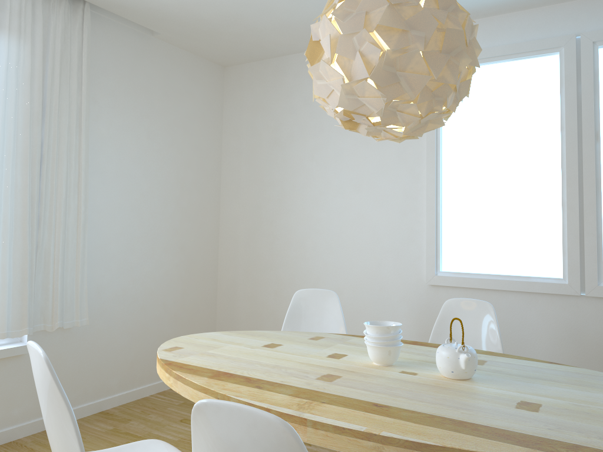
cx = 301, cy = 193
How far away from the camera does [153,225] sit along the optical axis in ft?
13.0

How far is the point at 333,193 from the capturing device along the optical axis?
4.02m

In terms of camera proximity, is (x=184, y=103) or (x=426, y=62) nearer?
(x=426, y=62)

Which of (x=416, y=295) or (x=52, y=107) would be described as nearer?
(x=52, y=107)

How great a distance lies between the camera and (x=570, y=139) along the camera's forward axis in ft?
10.3

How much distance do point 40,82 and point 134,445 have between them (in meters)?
2.22

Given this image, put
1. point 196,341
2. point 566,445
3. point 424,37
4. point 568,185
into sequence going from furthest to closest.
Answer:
1. point 568,185
2. point 196,341
3. point 424,37
4. point 566,445

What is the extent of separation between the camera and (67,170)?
3.28 metres

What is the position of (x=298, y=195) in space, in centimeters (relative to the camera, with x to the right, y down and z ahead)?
(-2, 2, 418)

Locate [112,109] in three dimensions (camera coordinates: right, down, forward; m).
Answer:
(-1.33, -0.59, 3.65)

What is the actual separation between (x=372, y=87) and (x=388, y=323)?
38.5 inches

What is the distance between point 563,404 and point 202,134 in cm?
347

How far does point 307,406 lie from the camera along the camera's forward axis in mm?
1537

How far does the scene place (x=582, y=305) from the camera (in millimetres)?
3085

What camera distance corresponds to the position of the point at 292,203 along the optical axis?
421cm

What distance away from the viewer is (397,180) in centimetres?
375

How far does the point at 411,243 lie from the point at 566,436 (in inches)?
91.9

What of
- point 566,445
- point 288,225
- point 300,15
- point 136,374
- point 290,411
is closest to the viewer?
point 566,445

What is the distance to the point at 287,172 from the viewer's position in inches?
168

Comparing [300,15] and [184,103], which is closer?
[300,15]

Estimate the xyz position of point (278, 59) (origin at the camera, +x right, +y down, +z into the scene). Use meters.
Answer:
(-0.20, -1.13, 4.39)

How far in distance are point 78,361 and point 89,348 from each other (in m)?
0.10

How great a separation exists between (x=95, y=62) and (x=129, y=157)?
0.69 m
